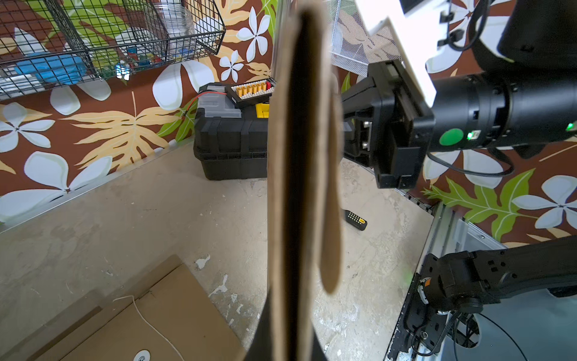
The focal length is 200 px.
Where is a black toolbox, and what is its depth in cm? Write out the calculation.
Pixel: (229, 137)
Opposite edges: (229, 179), (231, 101)
Size in pixels = sqrt((231 - 229)**2 + (179 - 101)**2) = 78 px
Actual size ~ 19.1 cm
Depth = focal length * actual size / size in pixels = 200 * 19.1 / 78 = 49.0 cm
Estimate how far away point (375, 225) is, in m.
0.564
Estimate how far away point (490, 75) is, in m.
0.149
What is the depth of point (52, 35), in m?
0.351
